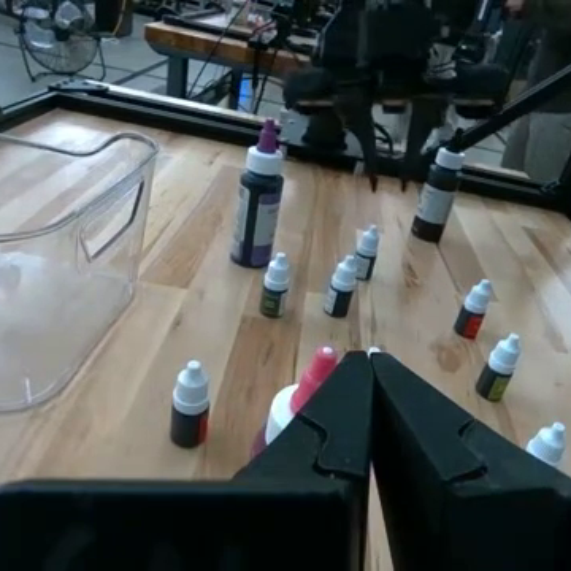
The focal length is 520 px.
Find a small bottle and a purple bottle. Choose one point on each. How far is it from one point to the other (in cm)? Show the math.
Small bottle: pixel (495, 375), depth ≈ 33.6 cm
Purple bottle: pixel (259, 195), depth ≈ 39.8 cm
Gap across the image ≈ 20.8 cm
Depth gap = 39.8 − 33.6 = 6.2 cm
Straight-line distance = √(gap across the image² + depth gap²) = √(20.8² + 6.2²) = 21.7 cm
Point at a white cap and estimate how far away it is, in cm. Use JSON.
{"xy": [549, 441], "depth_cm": 26.2}
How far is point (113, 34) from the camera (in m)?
3.748
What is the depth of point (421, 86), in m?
0.417
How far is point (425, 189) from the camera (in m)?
0.538
